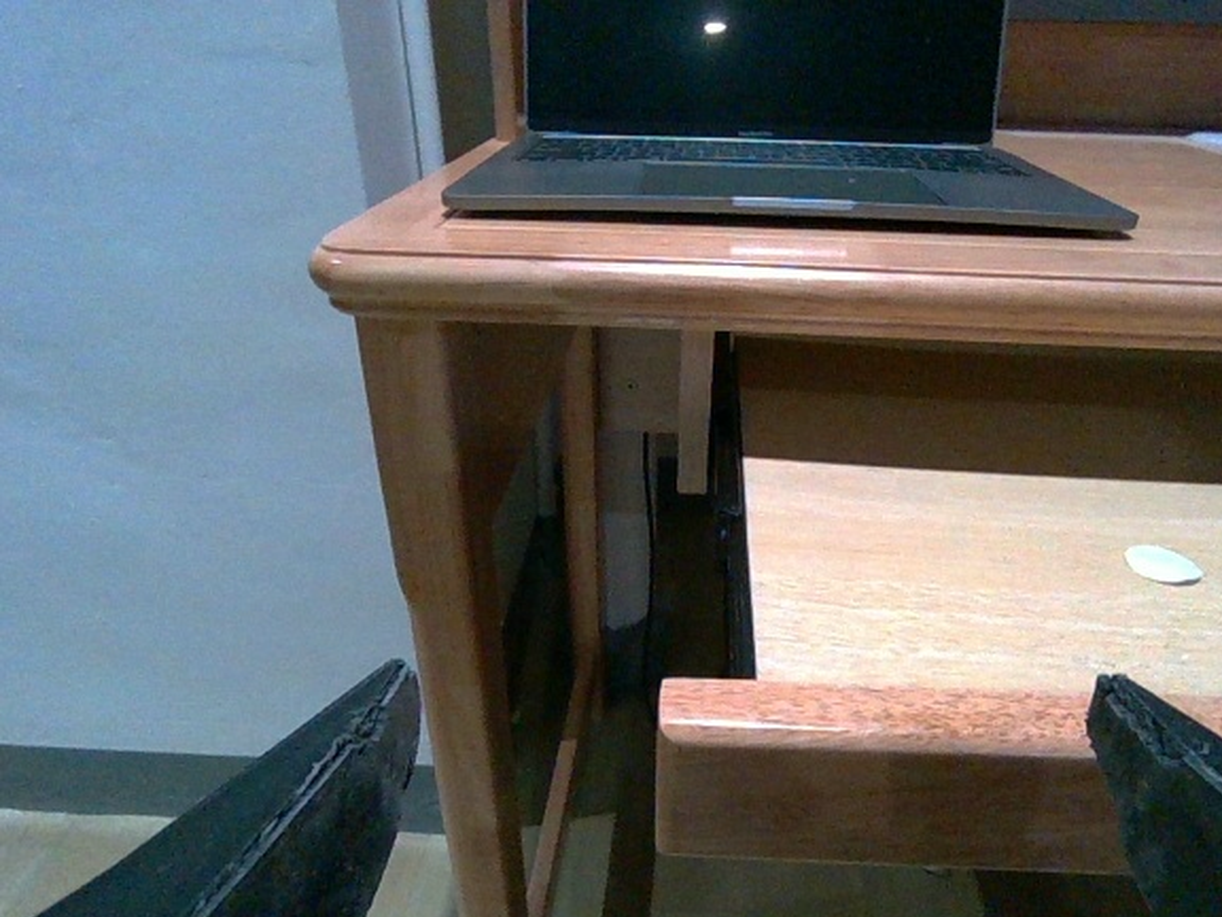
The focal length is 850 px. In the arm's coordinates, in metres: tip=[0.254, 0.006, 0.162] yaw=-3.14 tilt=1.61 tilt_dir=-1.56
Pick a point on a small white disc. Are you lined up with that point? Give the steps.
Small white disc: pixel (1157, 563)
Where the gripper would land, going straight down: below the picture
Gap right in the picture ≈ 0.159 m
Gap up in the picture ≈ 0.172 m
Picture right, in the arm's axes = (cos(yaw), sin(yaw)) = (cos(-3.14), sin(-3.14)) = (-1.000, -0.002)
Picture up, in the arm's axes = (-sin(yaw), cos(yaw)) = (0.002, -1.000)
Move = gap right × picture right + gap up × picture up = 0.159 × (-1.000, -0.002) + 0.172 × (0.002, -1.000) = (-0.159, -0.172) m
Target = tip + move = (0.254, 0.006) + (-0.159, -0.172) = (0.095, -0.166) m
Length of the move = √((-0.159)² + (-0.172)²) = 0.234 m
Lined up (within 0.02 m)? 0.234 ≥ 0.02, so no
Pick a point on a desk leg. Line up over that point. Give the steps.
Desk leg: pixel (421, 372)
Where the gripper would land, going straight down: below the picture
Gap right in the picture ≈ -0.110 m
Gap up in the picture ≈ 0.246 m
Picture right, in the arm's axes = (cos(yaw), sin(yaw)) = (cos(-3.14), sin(-3.14)) = (-1.000, -0.002)
Picture up, in the arm's axes = (-sin(yaw), cos(yaw)) = (0.002, -1.000)
Move = gap right × picture right + gap up × picture up = -0.110 × (-1.000, -0.002) + 0.246 × (0.002, -1.000) = (0.110, -0.246) m
Target = tip + move = (0.254, 0.006) + (0.110, -0.246) = (0.364, -0.240) m
Length of the move = √(0.110² + (-0.246)²) = 0.269 m
Lined up before the move (within 0.02 m)? 0.269 ≥ 0.02, so no
